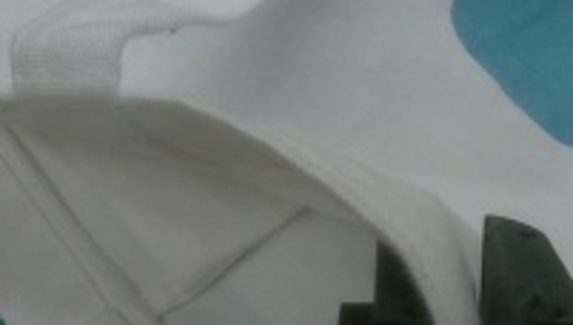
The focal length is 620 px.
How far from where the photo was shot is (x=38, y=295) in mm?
182

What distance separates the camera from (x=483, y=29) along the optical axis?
0.187 m

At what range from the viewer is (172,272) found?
0.580 ft

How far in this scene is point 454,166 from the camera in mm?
171

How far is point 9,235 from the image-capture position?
194 millimetres

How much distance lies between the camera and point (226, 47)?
199 millimetres

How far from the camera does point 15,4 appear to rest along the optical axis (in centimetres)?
22.0

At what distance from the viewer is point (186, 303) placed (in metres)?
0.173

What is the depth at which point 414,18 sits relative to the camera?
0.634 ft
